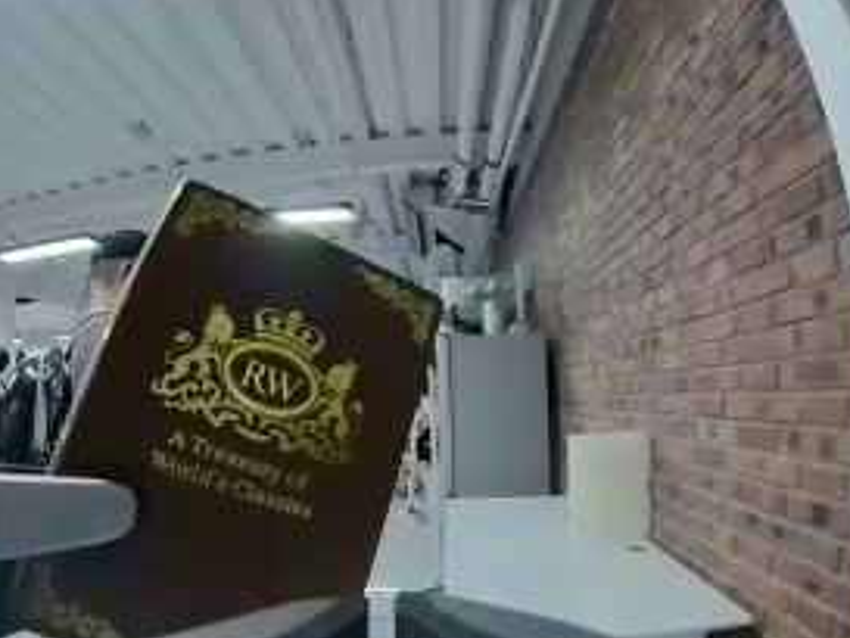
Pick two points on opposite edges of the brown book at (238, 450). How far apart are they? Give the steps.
True size ≈ 15.4 cm
Opposite edges: (78, 392), (388, 505)
Size in the image = sqrt((388 - 78)^2 + (505 - 392)^2) = 330 px
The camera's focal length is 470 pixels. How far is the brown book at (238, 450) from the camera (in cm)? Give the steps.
Depth = focal length * true size / size in the image = 470 * 15.4 / 330 = 21.9 cm
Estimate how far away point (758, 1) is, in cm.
58.6
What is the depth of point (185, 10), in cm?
176.9
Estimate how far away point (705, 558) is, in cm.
94.7
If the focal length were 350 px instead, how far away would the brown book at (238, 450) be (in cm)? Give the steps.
Depth = focal length * true size / size in the image = 350 * 15.4 / 330 = 16.3 cm
